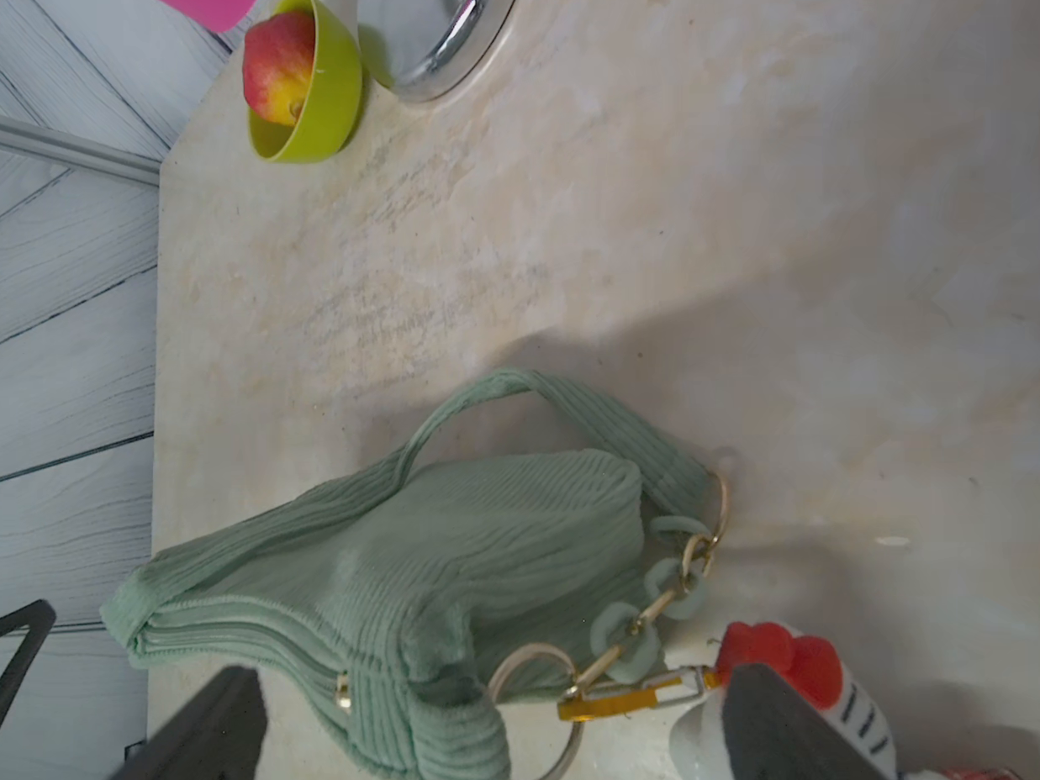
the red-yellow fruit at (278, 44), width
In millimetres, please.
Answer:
49 millimetres.
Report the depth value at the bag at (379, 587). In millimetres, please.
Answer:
156 millimetres.
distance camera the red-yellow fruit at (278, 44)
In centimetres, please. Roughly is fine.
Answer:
37 centimetres.
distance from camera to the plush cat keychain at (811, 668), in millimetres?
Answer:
152 millimetres.
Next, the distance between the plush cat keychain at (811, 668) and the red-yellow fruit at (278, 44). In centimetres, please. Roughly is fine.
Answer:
42 centimetres.
